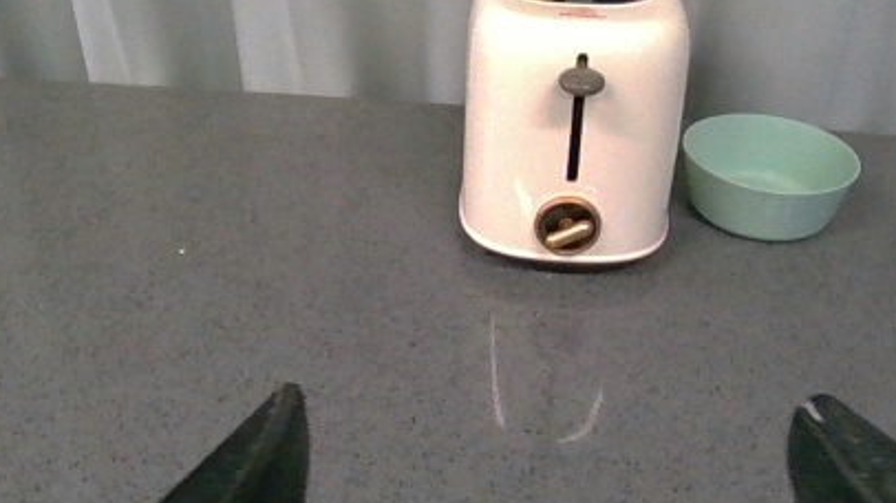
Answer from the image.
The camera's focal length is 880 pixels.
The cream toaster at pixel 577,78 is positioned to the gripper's right.
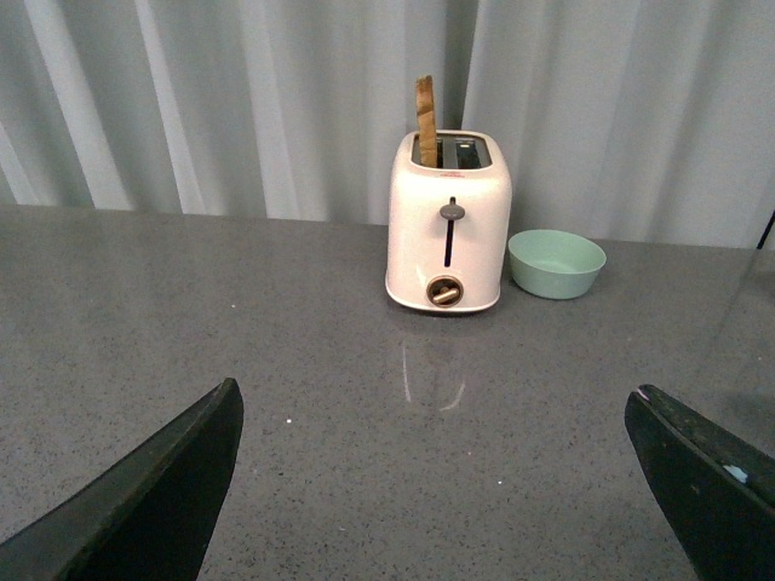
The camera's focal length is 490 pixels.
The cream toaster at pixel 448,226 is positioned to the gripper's right.
